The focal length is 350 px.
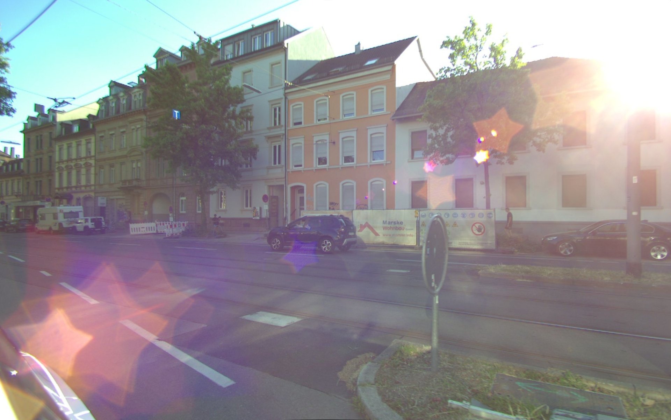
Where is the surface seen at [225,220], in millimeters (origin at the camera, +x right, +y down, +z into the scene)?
(-9603, 1021, 31850)

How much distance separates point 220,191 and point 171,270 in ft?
76.4

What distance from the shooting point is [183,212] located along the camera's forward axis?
35.2 meters

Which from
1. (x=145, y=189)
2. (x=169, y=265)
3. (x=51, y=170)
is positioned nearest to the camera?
(x=169, y=265)

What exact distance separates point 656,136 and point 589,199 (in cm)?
399

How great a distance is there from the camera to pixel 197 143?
24789mm

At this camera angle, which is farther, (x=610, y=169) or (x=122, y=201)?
(x=122, y=201)

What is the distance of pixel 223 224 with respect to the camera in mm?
32064

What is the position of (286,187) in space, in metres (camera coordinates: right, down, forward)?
(-3.55, -1.71, 28.31)

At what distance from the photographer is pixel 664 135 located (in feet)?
55.7

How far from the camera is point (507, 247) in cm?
1581

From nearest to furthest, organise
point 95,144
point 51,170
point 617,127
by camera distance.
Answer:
point 617,127, point 95,144, point 51,170

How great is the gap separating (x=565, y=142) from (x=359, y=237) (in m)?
13.5

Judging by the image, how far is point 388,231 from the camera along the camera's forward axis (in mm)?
17671

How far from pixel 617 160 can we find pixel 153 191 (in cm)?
3867

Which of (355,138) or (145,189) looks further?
(145,189)

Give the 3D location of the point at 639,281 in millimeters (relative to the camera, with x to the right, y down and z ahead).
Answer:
(6613, 1501, 7455)

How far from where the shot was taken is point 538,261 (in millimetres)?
11998

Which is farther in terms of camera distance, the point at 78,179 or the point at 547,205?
the point at 78,179

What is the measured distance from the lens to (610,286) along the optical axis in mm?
7460

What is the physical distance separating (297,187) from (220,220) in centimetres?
872

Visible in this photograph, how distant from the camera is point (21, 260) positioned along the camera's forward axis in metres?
13.2

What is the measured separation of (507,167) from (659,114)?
6.97m
